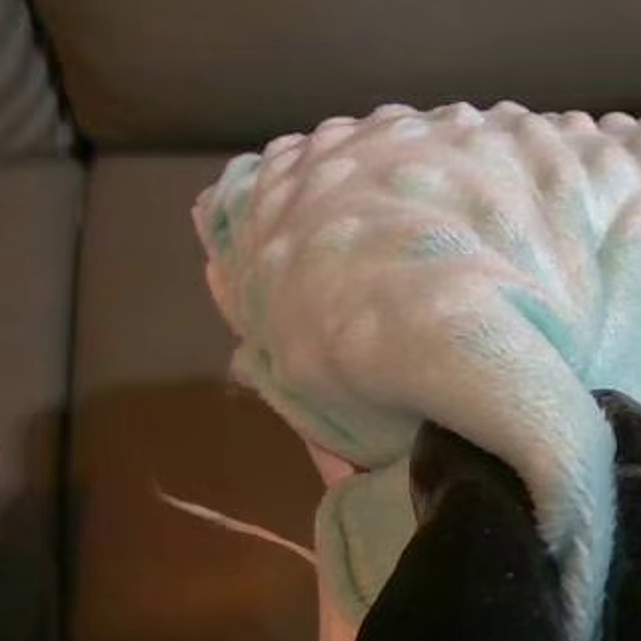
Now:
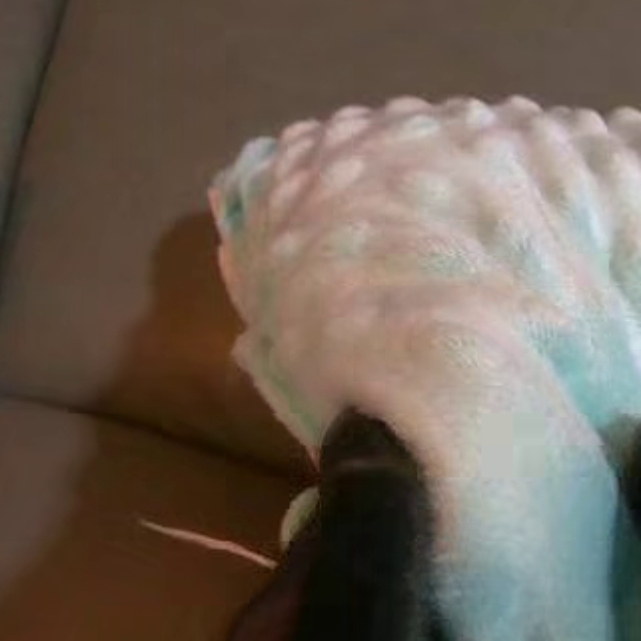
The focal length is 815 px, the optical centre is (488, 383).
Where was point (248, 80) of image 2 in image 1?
hidden
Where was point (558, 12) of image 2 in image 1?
hidden
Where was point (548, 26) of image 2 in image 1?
hidden
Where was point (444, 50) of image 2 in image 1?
hidden
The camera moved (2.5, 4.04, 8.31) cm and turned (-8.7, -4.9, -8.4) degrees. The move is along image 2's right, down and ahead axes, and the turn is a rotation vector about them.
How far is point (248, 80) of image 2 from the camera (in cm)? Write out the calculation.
Same point in image 1: hidden, so can't triangulate
Depth ~ 30.6 cm
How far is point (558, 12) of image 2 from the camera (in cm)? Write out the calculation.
Same point in image 1: hidden, so can't triangulate
Depth ~ 32.9 cm
